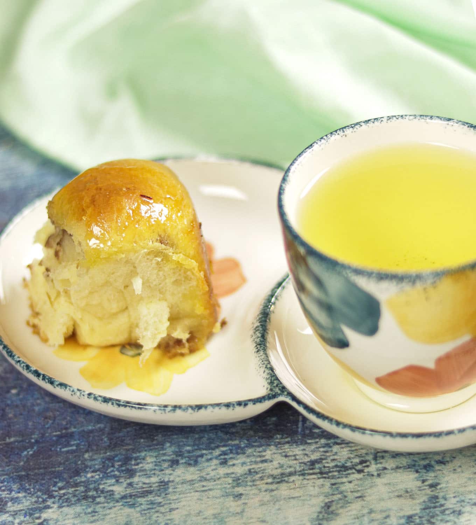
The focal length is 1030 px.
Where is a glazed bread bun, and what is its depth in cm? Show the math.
Pixel: (123, 263)
Opposite edges: (98, 165), (147, 356)
Size in the image = √((147 - 98)² + (356 - 165)²) = 197 px
Physical size ≈ 6.8 cm
Distance from the camera = focal length × physical size / size in the image = 1030 × 6.8 / 197 = 35.6 cm
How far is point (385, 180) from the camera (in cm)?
33.1
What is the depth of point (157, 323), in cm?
35.7
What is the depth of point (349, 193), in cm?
32.8
